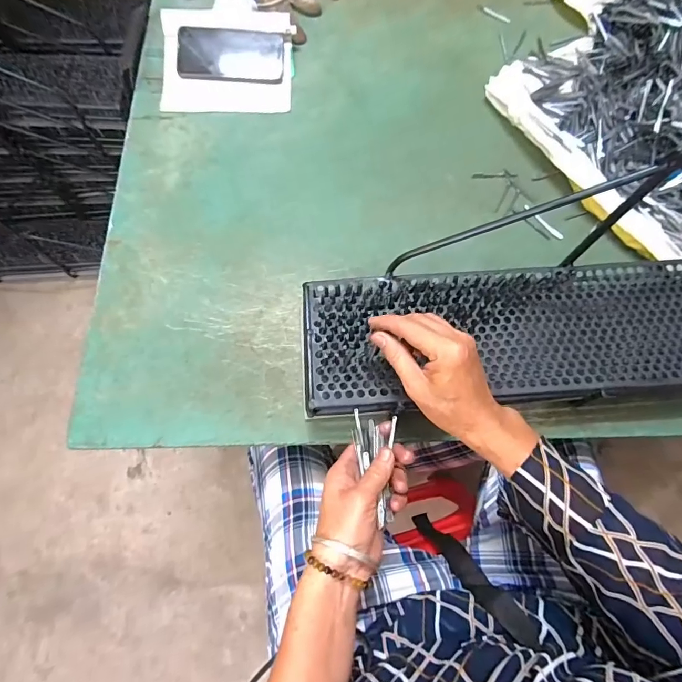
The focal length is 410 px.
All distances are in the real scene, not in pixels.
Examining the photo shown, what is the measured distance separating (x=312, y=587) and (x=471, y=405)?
19.0cm

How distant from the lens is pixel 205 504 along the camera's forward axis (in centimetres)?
101.7

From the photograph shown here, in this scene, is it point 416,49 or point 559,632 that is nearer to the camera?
point 559,632

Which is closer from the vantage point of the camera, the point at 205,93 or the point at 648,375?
the point at 648,375

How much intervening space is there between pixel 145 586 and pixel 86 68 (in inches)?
46.94

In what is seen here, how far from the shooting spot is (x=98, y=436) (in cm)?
45.6

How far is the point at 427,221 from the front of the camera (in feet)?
1.87

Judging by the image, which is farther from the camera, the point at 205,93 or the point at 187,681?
the point at 187,681

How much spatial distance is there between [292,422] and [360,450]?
4.30 inches

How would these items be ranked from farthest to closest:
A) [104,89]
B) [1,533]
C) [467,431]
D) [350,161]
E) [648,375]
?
[1,533], [104,89], [350,161], [648,375], [467,431]

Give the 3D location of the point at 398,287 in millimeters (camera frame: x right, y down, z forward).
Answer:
(64, -60, 455)

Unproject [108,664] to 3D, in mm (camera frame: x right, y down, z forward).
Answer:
(-518, 722, 908)

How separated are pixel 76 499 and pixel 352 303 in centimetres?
100.4

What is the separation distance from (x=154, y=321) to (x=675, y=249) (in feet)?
2.20

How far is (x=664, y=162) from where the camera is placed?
321 mm

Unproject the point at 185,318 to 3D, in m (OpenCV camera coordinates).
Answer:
(-0.196, -0.028, 0.514)

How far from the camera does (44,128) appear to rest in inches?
38.00

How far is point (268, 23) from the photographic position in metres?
0.66

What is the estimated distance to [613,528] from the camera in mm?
296

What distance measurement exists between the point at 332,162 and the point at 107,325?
1.260 feet

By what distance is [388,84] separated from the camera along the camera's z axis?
2.114 ft

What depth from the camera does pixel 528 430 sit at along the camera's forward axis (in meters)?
0.33

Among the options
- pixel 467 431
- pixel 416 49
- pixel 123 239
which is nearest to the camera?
pixel 467 431
